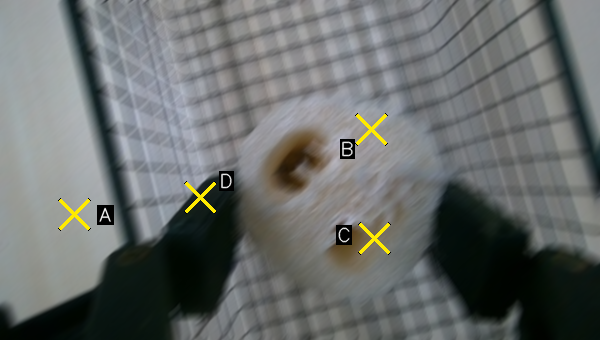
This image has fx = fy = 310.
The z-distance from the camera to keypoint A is 175mm.
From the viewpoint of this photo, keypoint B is 77mm away.
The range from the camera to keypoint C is 78mm.
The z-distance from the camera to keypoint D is 81mm.
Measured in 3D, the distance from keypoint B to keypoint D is 48mm.
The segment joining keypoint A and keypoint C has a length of 178mm.
